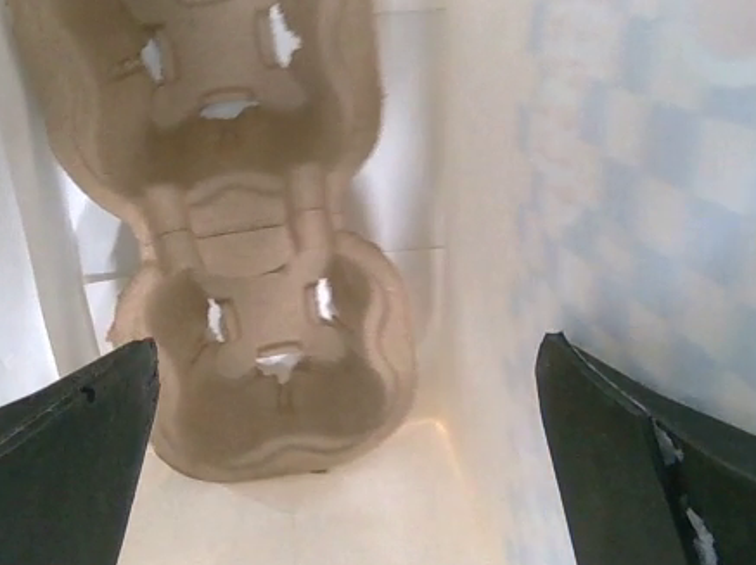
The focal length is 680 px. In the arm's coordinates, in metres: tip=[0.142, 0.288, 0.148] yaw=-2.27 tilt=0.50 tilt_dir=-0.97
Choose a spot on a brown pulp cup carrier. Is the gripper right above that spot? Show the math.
Brown pulp cup carrier: pixel (166, 165)
Where the gripper would land: (303, 190)
Offset right in the image ≈ -0.049 m
Offset up in the image ≈ 0.018 m
Image right, in the arm's axes = (cos(yaw), sin(yaw)) = (cos(-2.27), sin(-2.27)) = (-0.644, -0.765)
Image up, in the arm's axes = (-sin(yaw), cos(yaw)) = (0.765, -0.644)
Move = offset right × image right + offset up × image up = -0.049 × (-0.644, -0.765) + 0.018 × (0.765, -0.644) = (0.045, 0.026) m
Target = tip + move = (0.142, 0.288) + (0.045, 0.026) = (0.187, 0.314) m
Distance to move = √(0.045² + 0.026²) = 0.052 m
Lined up (within 0.02 m)? 0.052 ≥ 0.02, so no
